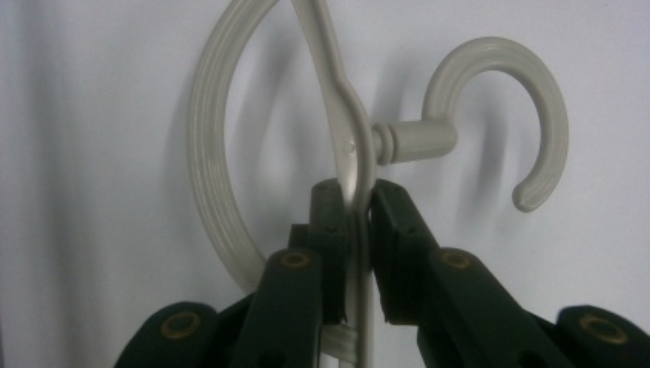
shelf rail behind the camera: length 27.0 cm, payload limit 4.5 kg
Question: Now find how far the point located at [354, 172] is from the hook located at [497, 55].
Answer: 5.5 cm.

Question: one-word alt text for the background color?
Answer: White

Question: Depth-wise, which is further back, point [26, 62] or point [397, 289]?
Answer: Point [26, 62].

Question: camera to the point located at [354, 172] distance pls
Answer: 8.8 cm.

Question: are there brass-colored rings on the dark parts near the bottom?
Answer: Yes, there are brass-colored rings on them.

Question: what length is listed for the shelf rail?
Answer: 27.0 cm

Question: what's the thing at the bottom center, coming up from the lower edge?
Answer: Black gripper fingers

Question: What's the camera's distance to point [157, 161]?
Answer: 10.9 cm.

